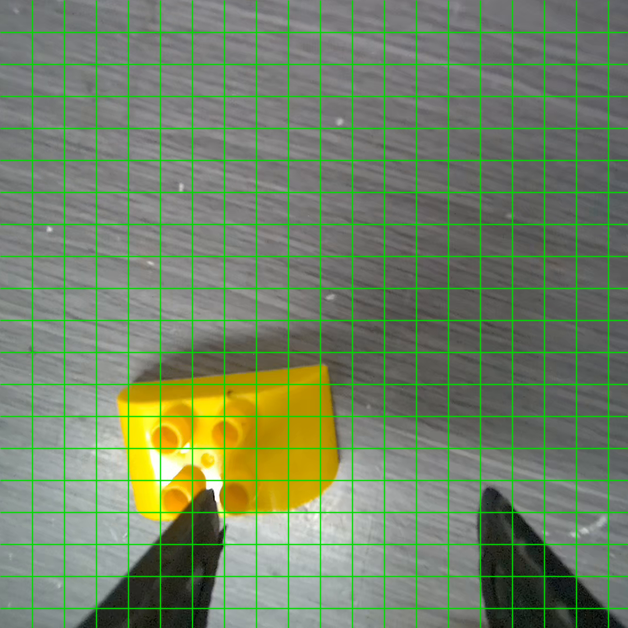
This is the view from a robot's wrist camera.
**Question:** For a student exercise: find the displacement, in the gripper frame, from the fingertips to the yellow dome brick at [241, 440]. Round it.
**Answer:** Left: 3 centimetres, up: 1 centimetre, forward: 1 centimetre

